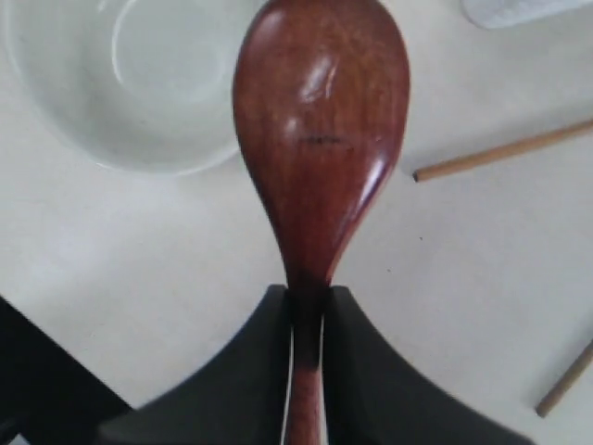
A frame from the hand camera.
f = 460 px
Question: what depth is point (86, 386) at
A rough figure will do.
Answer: 12 in.

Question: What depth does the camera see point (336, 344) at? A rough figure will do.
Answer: 3 in.

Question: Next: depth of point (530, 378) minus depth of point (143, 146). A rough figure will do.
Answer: 2 in.

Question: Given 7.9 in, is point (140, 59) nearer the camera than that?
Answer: No.

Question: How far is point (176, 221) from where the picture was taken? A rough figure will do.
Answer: 11 in.

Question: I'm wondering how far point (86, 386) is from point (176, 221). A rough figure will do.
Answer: 5 in.

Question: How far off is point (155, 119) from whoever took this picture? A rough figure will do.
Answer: 10 in.

